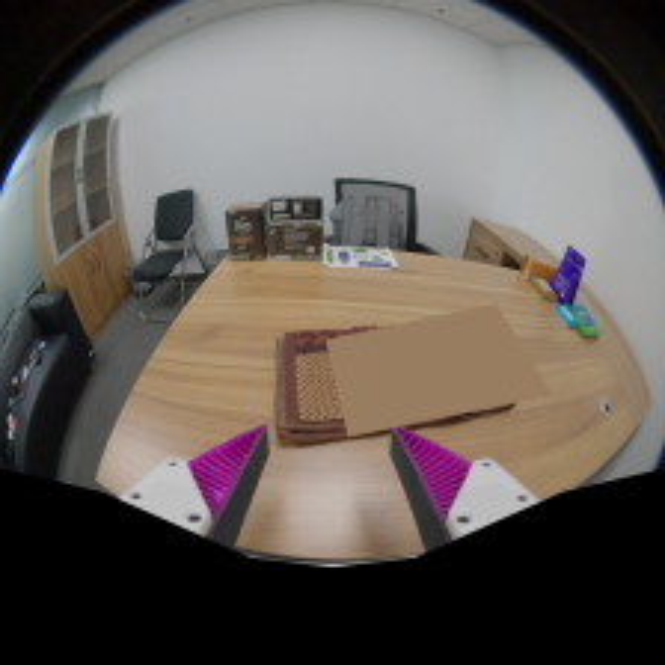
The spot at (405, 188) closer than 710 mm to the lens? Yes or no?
No.
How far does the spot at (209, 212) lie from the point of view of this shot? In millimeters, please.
1618 mm.
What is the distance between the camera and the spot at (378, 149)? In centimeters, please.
137.8 cm.
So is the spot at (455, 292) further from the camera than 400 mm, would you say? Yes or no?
Yes.
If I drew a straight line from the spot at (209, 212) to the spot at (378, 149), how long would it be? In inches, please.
50.2 in.
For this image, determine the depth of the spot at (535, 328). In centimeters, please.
48.7 cm.
